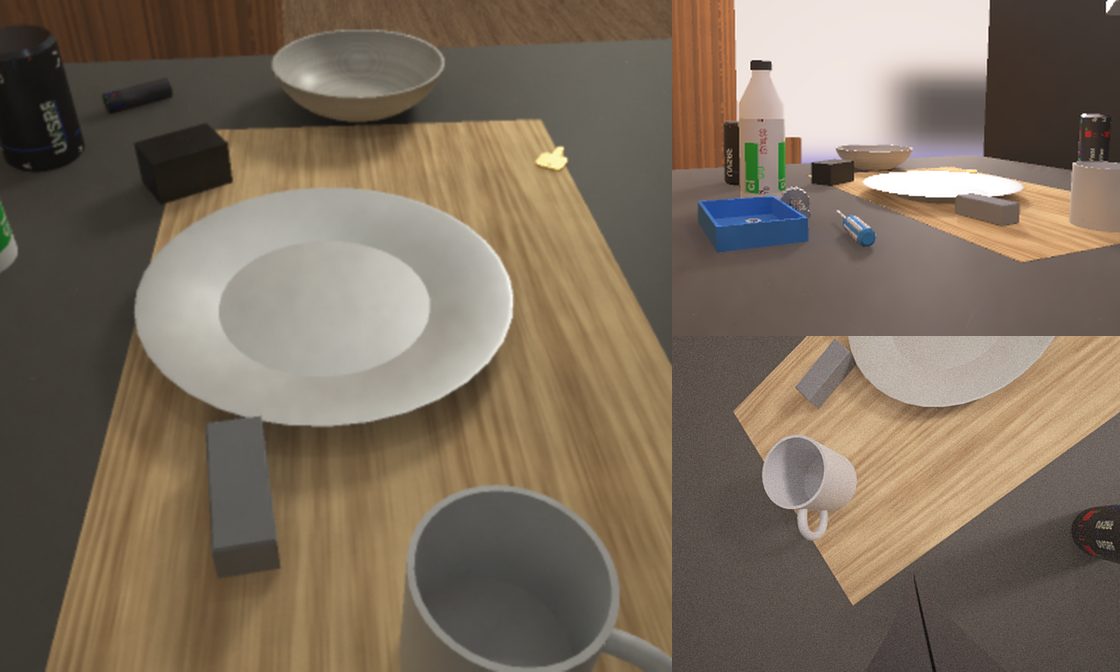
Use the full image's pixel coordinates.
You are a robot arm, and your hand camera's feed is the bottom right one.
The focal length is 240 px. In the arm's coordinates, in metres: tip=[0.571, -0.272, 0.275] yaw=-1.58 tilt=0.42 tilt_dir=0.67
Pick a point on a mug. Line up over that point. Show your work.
Mug: at (804, 477)
Spot straight below the gripper: (939, 545)
Gap right in the image ~ -0.187 m
Gap up in the image ~ 0.093 m
Image right, in the arm's axes = (cos(yaw), sin(yaw)) = (cos(-1.58), sin(-1.58)) = (-0.009, -1.000)
Image up, in the arm's axes = (-sin(yaw), cos(yaw)) = (1.000, -0.009)
Move = gap right * image right + gap up * image up = -0.187 * (-0.009, -1.000) + 0.093 * (1.000, -0.009) = (0.095, 0.186) m
New position = tip + move = (0.571, -0.272) + (0.095, 0.186) = (0.666, -0.086) m
Length of the move = sqrt(0.095**2 + 0.186**2) = 0.209 m
Already lined up (within 0.02 m)? 0.209 >= 0.02, so no
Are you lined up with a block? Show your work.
Block: at (827, 373)
Spot straight below the gripper: (939, 545)
Gap right in the image ~ -0.139 m
Gap up in the image ~ 0.225 m
Image right, in the arm's axes = (cos(yaw), sin(yaw)) = (cos(-1.58), sin(-1.58)) = (-0.009, -1.000)
Image up, in the arm's axes = (-sin(yaw), cos(yaw)) = (1.000, -0.009)
Move = gap right * image right + gap up * image up = -0.139 * (-0.009, -1.000) + 0.225 * (1.000, -0.009) = (0.226, 0.137) m
New position = tip + move = (0.571, -0.272) + (0.226, 0.137) = (0.797, -0.135) m
Length of the move = sqrt(0.226**2 + 0.137**2) = 0.264 m
Lined up (within 0.02 m)? 0.264 >= 0.02, so no
